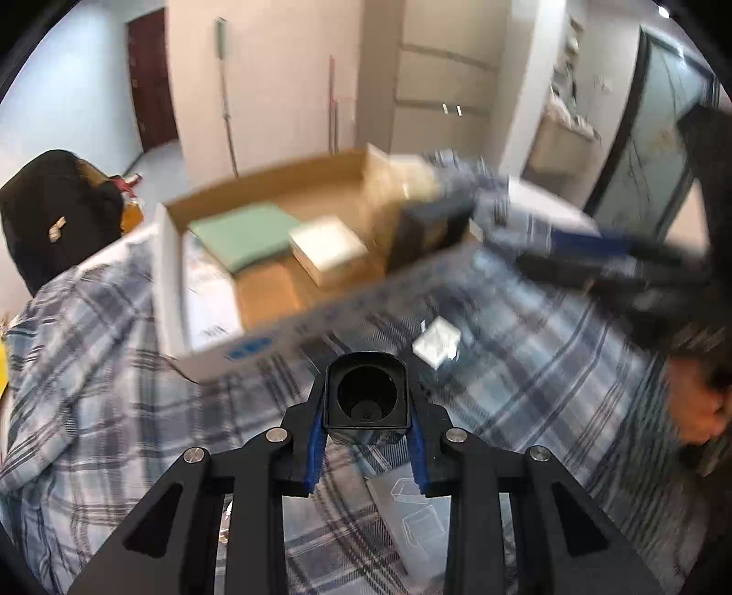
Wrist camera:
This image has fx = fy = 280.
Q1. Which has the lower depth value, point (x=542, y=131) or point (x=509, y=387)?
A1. point (x=509, y=387)

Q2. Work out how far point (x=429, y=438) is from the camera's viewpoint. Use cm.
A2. 7.8

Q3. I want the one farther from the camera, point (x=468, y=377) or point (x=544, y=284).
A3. point (x=468, y=377)

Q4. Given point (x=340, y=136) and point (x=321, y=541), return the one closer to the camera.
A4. point (x=321, y=541)

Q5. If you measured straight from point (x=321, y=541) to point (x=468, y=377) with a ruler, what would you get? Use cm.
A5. 13.6

